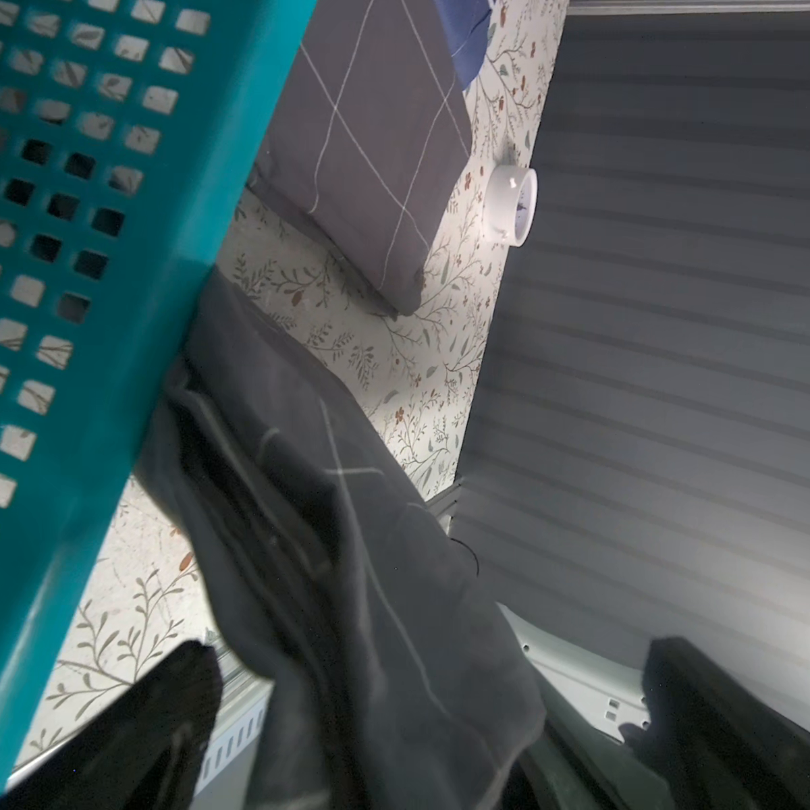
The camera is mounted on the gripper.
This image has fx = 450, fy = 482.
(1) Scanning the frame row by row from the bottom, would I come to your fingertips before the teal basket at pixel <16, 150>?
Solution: yes
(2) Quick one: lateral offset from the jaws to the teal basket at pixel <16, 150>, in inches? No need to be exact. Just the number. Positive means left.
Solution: +4
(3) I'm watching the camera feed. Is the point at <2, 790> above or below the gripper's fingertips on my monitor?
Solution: below
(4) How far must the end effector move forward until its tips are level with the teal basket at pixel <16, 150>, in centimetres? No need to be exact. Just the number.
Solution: 7
